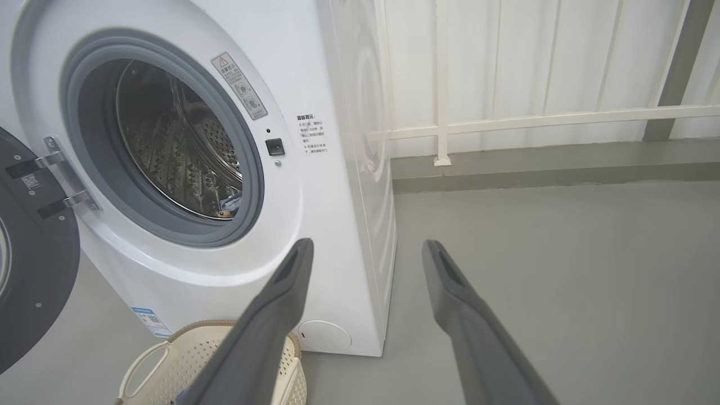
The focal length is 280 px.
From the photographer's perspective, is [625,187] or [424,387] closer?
[424,387]

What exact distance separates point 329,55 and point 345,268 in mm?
286

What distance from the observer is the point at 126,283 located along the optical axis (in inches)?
21.85

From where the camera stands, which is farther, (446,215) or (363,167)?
(446,215)

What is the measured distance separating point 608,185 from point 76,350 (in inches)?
66.18

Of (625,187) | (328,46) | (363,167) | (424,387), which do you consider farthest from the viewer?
(625,187)

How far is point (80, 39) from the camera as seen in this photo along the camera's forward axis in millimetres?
323

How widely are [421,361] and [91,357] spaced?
2.619 feet

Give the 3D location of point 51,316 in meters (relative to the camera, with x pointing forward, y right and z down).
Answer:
(0.429, -0.510, 0.190)

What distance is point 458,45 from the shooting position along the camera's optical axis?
92.5 centimetres

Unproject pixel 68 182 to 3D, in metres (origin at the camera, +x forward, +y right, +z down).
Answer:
(0.435, -0.477, -0.034)

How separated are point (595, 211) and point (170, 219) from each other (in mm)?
1113

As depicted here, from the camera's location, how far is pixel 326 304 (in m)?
0.466

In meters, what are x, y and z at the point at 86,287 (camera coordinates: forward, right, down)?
(0.922, -0.946, 0.295)

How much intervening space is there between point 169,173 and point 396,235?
0.580 m

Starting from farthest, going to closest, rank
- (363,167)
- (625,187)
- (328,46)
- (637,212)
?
(625,187) > (637,212) > (363,167) > (328,46)

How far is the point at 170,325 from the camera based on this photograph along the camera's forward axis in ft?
1.999

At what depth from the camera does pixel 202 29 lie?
295 mm

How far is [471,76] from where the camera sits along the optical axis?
96.6 cm

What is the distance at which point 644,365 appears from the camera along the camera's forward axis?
435 mm

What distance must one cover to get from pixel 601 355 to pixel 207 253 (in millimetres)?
725

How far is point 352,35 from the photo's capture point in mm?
362

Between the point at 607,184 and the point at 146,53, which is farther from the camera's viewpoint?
the point at 607,184
